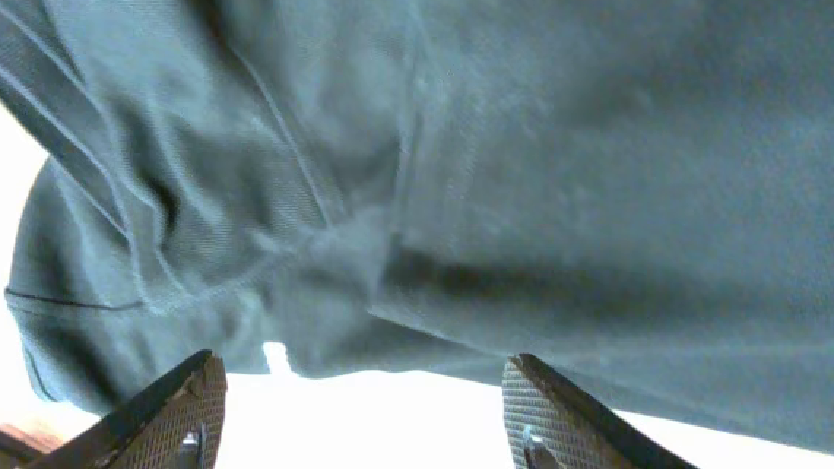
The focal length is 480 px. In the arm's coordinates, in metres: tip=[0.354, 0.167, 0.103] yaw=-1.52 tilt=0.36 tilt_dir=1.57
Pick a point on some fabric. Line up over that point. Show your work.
Fabric: pixel (393, 140)
Going straight down, the gripper lands at: (451, 206)
Gap right in the image ≈ -0.023 m
Gap up in the image ≈ 0.021 m
Image right, in the arm's axes = (cos(yaw), sin(yaw)) = (cos(-1.52), sin(-1.52)) = (0.051, -0.999)
Image up, in the arm's axes = (-sin(yaw), cos(yaw)) = (0.999, 0.051)
Move = gap right × image right + gap up × image up = -0.023 × (0.051, -0.999) + 0.021 × (0.999, 0.051) = (0.020, 0.024) m
Target = tip + move = (0.354, 0.167) + (0.020, 0.024) = (0.374, 0.191) m
Distance to move = √(0.020² + 0.024²) = 0.031 m
Lined up before moving (within 0.02 m)? 0.031 ≥ 0.02, so no
